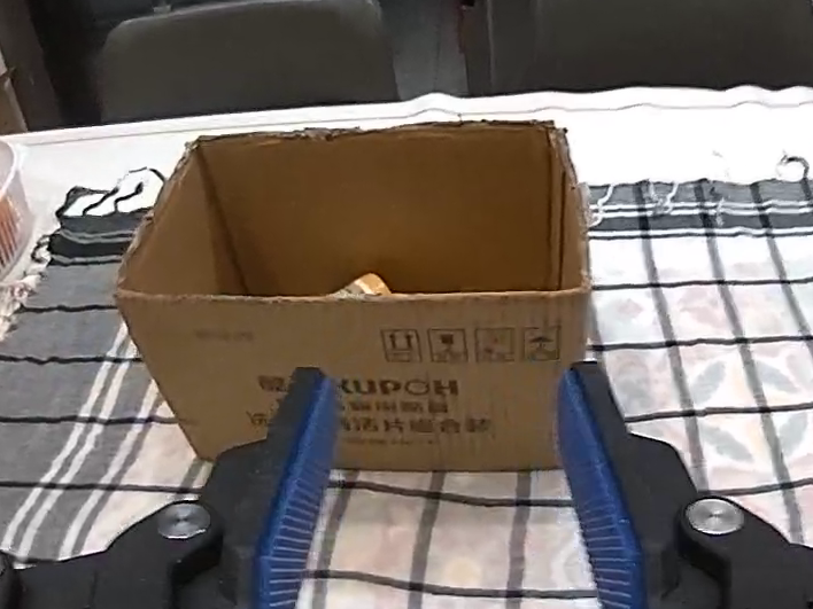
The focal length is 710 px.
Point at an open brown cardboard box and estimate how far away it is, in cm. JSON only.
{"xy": [358, 330], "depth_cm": 31.6}
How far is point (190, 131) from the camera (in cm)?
76.3
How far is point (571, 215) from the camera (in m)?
0.354
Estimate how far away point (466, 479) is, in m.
0.387
